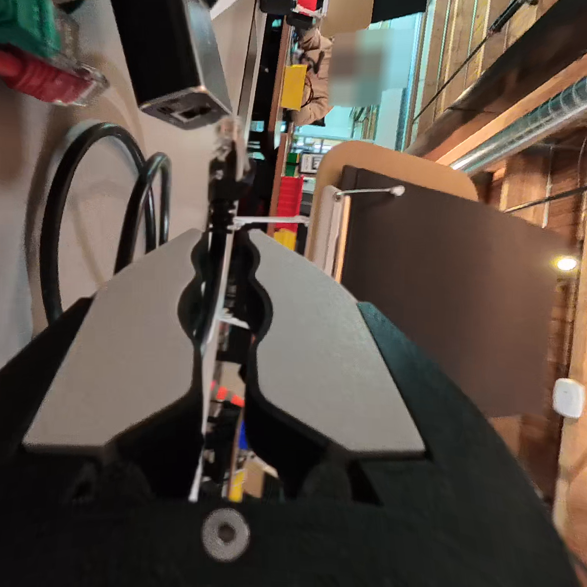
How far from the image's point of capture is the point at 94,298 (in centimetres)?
8.9

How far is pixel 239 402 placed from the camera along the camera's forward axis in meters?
3.304

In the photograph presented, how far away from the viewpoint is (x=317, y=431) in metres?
0.071

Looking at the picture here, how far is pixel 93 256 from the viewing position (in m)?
0.177

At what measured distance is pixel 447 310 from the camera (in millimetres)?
555

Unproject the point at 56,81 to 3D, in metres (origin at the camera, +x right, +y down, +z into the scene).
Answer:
(-0.067, -0.060, 0.099)

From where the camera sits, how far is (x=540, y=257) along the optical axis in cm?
67.2

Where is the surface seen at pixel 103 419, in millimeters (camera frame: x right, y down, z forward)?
(-33, 21, 66)

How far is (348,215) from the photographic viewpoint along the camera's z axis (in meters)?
0.463

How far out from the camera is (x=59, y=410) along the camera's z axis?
6.6cm

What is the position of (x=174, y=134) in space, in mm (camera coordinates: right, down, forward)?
(-87, -115, 270)

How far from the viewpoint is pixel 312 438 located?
70 mm
